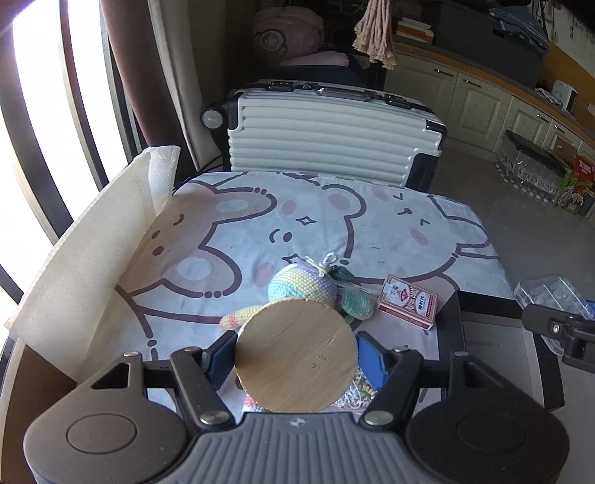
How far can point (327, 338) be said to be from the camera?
135 millimetres

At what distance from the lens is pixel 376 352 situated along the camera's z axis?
0.11 meters

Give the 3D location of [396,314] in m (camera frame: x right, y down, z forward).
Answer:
(0.143, 0.060, 0.375)

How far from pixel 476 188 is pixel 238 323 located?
3.810ft

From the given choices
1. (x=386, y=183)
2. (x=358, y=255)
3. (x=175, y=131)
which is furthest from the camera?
(x=386, y=183)

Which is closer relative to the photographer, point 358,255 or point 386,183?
point 358,255

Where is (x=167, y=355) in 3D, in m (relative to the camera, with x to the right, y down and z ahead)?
(-0.173, 0.112, 0.331)

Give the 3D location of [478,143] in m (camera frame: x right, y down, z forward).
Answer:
(0.997, -0.704, 1.159)

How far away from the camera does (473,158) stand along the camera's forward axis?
1.21m

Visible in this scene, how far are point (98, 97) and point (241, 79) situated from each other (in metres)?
0.43

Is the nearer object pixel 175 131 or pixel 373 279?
pixel 373 279

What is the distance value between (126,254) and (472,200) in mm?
1150

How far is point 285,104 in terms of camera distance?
48.2 centimetres

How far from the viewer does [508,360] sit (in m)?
0.33

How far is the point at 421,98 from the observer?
106.5cm

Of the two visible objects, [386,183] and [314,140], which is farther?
[386,183]

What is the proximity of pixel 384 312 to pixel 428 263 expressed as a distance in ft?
0.48

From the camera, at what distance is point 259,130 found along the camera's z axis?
53.1 centimetres

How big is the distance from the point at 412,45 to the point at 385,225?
1059 millimetres

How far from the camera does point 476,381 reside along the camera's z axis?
7.6 centimetres

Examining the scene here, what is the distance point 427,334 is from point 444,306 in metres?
0.05

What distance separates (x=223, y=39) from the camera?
1.858ft

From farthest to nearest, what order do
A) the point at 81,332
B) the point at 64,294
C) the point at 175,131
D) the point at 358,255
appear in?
the point at 175,131, the point at 358,255, the point at 81,332, the point at 64,294
